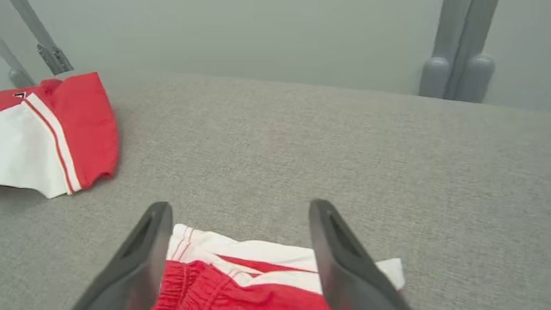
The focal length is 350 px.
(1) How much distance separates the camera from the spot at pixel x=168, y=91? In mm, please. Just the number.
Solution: 407
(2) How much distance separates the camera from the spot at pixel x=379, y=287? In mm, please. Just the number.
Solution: 78
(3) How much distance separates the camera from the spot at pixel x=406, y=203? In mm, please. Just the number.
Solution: 254
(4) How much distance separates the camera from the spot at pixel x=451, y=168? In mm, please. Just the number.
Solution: 274
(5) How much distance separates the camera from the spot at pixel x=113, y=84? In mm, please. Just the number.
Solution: 442
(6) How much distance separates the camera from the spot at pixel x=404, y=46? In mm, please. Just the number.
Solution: 615
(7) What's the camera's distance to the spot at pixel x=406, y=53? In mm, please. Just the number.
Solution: 621
